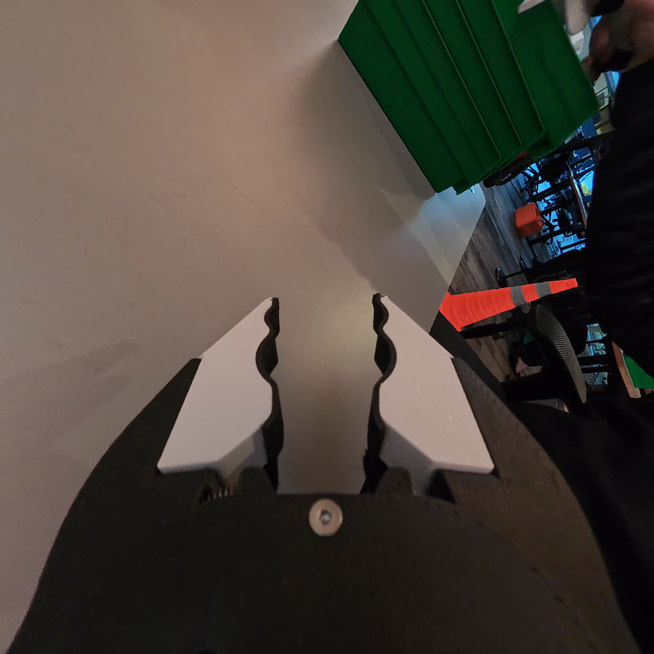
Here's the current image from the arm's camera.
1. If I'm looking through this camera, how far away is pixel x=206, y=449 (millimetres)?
64 millimetres
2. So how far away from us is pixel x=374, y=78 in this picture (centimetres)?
40.1 centimetres
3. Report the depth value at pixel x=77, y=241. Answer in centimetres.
14.2 centimetres
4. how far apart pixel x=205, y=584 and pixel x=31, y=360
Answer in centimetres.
13.9 centimetres
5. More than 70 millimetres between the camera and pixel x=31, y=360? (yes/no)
yes
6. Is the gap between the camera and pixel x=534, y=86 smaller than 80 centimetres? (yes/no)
yes
